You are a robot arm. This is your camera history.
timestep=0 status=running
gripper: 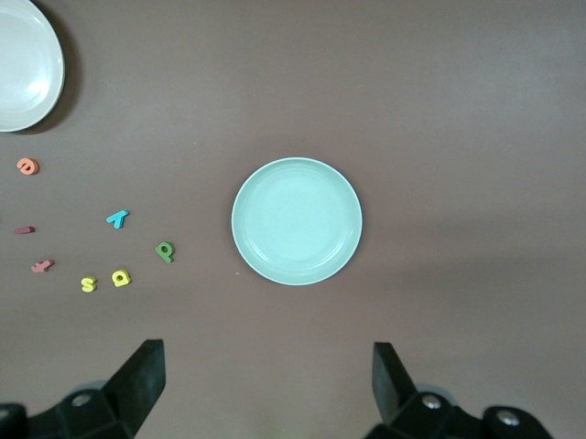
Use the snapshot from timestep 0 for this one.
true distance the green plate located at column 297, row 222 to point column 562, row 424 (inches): 23.1
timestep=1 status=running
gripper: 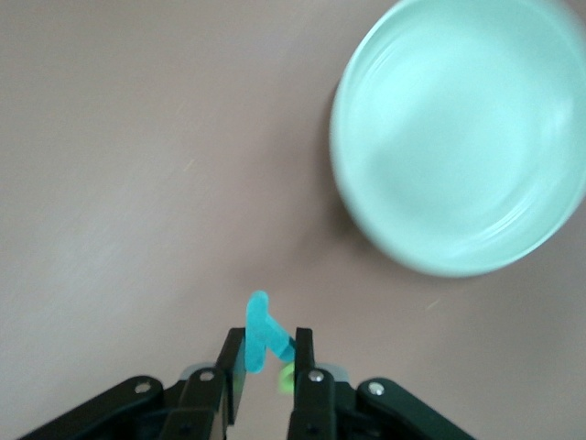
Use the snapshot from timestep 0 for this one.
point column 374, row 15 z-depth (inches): 19.8
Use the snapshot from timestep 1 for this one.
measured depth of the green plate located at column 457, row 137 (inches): 10.4
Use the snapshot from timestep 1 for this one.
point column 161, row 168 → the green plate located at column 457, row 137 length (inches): 8.5
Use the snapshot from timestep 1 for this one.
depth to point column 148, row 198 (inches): 9.8
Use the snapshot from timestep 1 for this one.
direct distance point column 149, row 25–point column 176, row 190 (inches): 4.4
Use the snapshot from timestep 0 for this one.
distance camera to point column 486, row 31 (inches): 19.8
